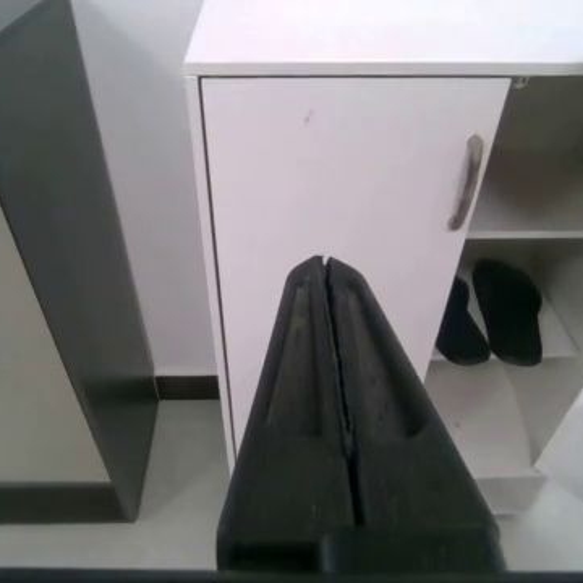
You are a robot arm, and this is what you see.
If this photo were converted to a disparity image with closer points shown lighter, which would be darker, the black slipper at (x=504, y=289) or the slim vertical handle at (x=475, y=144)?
The black slipper.
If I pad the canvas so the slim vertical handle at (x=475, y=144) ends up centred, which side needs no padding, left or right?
Left.
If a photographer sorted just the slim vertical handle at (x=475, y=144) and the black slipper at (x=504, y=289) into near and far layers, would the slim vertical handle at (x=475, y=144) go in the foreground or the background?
The foreground.
